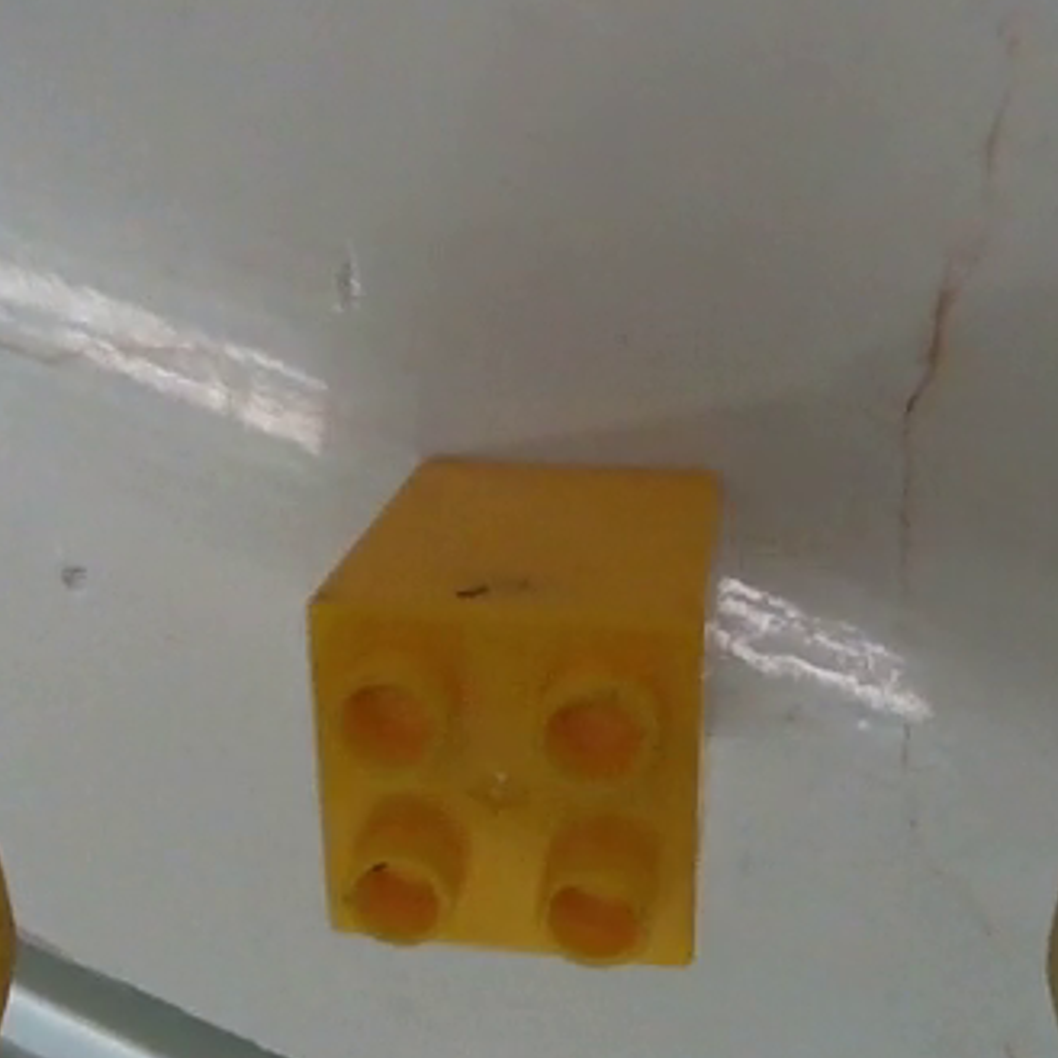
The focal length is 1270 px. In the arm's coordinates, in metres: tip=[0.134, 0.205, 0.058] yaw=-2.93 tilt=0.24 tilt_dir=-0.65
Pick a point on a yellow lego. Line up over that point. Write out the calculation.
Yellow lego: at (506, 635)
Going straight down, the gripper lands at: (550, 845)
Gap right in the picture ~ -0.004 m
Gap up in the picture ~ 0.017 m
Picture right, in the arm's axes = (cos(yaw), sin(yaw)) = (cos(-2.93), sin(-2.93)) = (-0.978, -0.210)
Picture up, in the arm's axes = (-sin(yaw), cos(yaw)) = (0.210, -0.978)
Move = gap right * picture right + gap up * picture up = -0.004 * (-0.978, -0.210) + 0.017 * (0.210, -0.978) = (0.007, -0.016) m
New position = tip + move = (0.134, 0.205) + (0.007, -0.016) = (0.141, 0.189) m
Distance to move = sqrt(0.007**2 + (-0.016)**2) = 0.017 m
Already lined up (within 0.02 m)? 0.017 < 0.02, so yes
